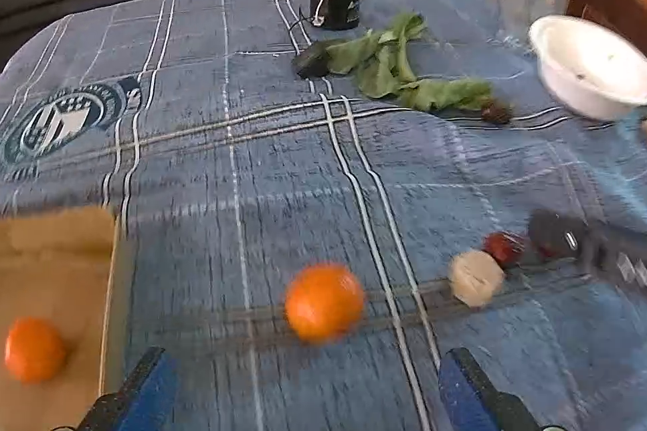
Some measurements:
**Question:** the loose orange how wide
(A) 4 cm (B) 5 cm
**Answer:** (A) 4 cm

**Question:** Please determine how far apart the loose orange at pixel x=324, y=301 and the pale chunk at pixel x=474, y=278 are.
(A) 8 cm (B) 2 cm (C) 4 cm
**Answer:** (A) 8 cm

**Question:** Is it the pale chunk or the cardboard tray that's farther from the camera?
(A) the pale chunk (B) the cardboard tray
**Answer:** (A) the pale chunk

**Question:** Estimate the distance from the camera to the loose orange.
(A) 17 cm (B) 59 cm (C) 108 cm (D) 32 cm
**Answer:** (A) 17 cm

